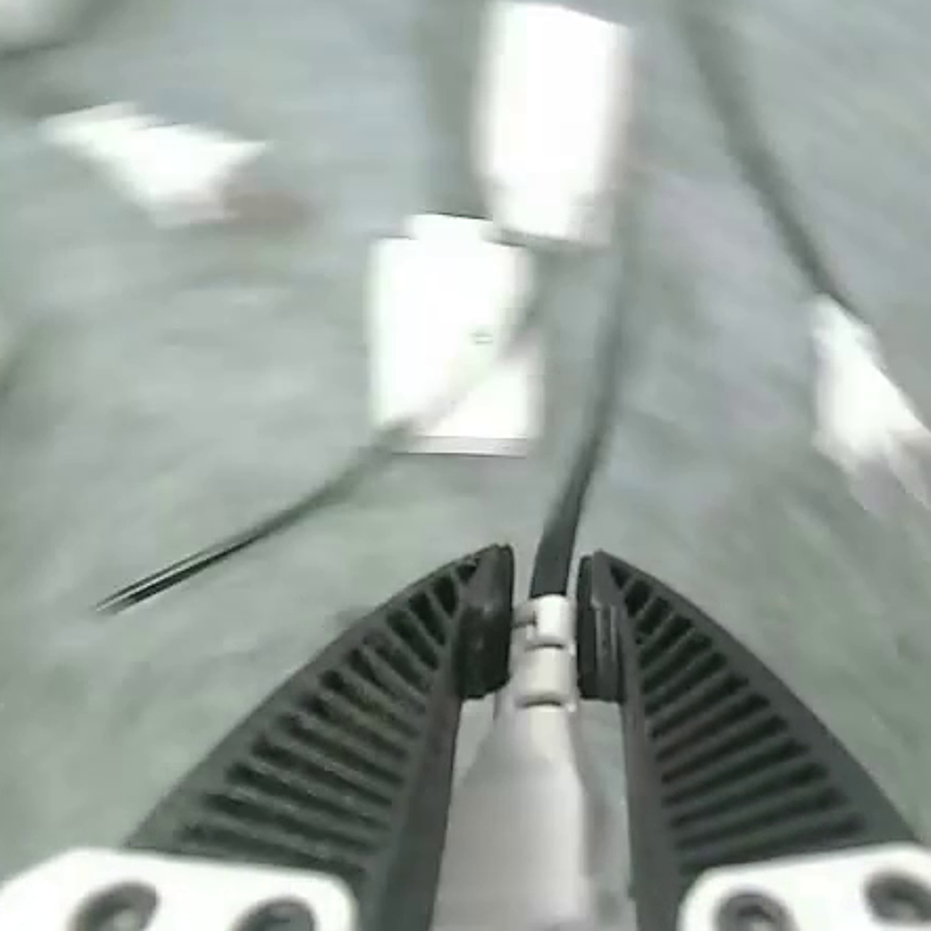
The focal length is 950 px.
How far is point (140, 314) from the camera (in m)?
0.235
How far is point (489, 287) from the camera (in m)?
0.246
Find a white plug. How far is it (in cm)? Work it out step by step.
Location: (559, 62)
Edges: (478, 113), (624, 131)
Size in the image = sqrt((624 - 478)**2 + (131 - 113)**2) = 147 px
Actual size ~ 3.9 cm
Distance from the camera = focal length * actual size / size in the image = 950 * 3.9 / 147 = 25.2 cm
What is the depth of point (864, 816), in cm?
8.3
